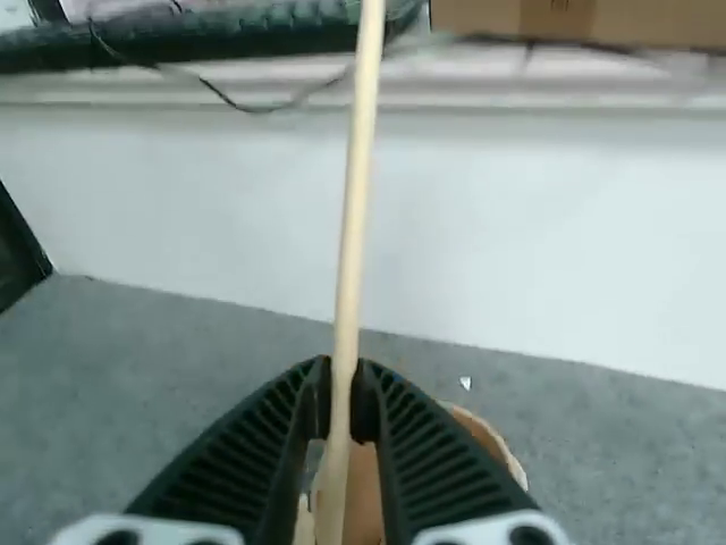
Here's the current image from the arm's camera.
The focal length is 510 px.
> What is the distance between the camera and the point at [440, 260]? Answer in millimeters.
447 millimeters
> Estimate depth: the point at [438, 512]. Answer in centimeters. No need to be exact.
8 centimeters
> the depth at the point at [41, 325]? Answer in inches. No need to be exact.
23 inches
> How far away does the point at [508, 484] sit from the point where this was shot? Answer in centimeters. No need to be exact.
9 centimeters
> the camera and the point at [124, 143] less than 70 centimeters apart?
yes
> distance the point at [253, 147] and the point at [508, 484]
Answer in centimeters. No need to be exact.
42 centimeters
